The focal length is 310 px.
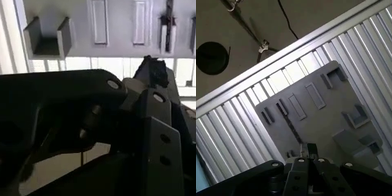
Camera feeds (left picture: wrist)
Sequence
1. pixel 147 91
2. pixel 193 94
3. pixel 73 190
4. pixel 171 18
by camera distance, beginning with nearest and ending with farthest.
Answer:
1. pixel 73 190
2. pixel 147 91
3. pixel 171 18
4. pixel 193 94

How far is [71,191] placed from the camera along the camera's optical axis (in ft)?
0.232

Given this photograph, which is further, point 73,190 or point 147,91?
point 147,91

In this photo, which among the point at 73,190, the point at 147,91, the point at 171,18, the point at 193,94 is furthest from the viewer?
the point at 193,94

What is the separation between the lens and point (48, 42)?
0.348 meters

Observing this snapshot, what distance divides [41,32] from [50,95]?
0.903 ft

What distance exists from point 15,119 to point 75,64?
30.2 centimetres

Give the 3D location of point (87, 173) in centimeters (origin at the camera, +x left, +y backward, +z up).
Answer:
(0.2, -7.8, -1.9)

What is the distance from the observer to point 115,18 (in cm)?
33.0

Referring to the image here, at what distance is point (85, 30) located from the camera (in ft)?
1.123

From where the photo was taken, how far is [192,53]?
0.323 m

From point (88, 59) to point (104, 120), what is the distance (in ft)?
0.884

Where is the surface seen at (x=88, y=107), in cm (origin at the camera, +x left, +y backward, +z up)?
(0.3, -10.2, -0.3)

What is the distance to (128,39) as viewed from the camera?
340mm

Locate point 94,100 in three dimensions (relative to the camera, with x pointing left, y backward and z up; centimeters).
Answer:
(0.1, -10.2, -0.1)

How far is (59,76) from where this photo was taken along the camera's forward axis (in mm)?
101

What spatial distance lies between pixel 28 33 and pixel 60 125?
23.5 centimetres

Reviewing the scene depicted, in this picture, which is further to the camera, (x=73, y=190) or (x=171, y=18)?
(x=171, y=18)

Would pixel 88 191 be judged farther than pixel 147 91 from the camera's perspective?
No

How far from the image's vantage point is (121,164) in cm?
8.4

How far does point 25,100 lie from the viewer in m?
0.086

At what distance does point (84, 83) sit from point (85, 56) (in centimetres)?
26.1

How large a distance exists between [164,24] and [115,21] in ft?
0.184
